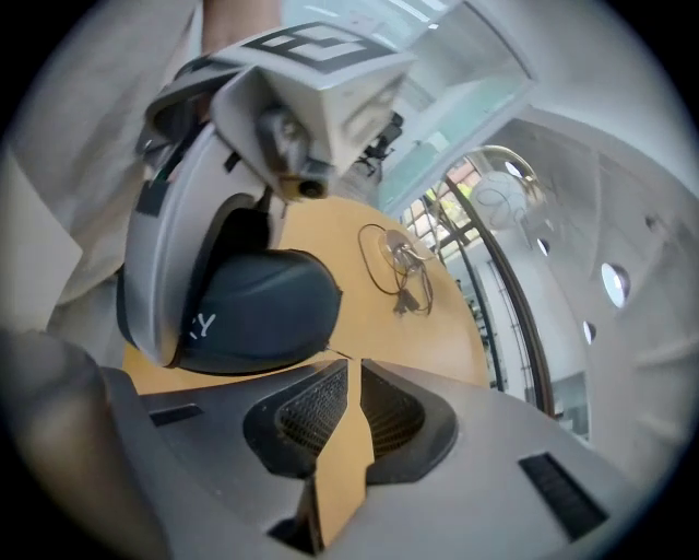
### Which one is less deep in the scene, point (289,140) or point (474,256)?
point (289,140)

### From this vantage point, how far off is point (265,289) (cm)?
around 8 centimetres

### Point (499,321) and point (355,361): which of them is farther from the lens?
point (499,321)

### Which is closer to where the photo was taken from, point (490,264) or point (378,190)?
point (378,190)

### Between point (474,256) and point (289,140), how far is it (cm)?
around 640 centimetres

